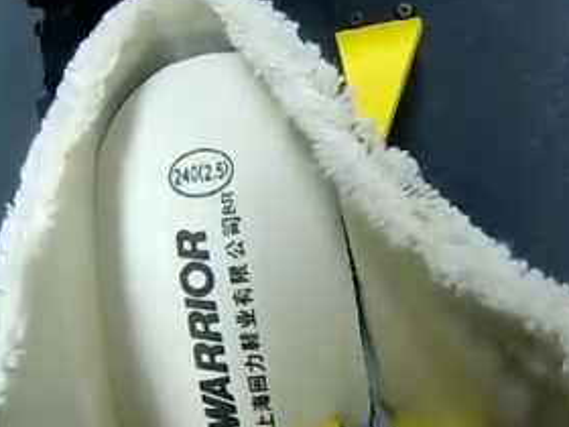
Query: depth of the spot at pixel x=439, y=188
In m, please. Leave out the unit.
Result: 0.115
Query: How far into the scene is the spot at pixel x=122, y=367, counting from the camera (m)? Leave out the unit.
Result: 0.096
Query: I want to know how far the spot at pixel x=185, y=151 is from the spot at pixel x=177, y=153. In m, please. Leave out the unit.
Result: 0.002
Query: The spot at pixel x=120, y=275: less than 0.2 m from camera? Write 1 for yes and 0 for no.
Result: 1
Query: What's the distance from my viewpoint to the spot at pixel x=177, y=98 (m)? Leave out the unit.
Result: 0.102
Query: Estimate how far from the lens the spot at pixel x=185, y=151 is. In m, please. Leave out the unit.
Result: 0.101
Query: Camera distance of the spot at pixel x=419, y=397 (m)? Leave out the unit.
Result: 0.086
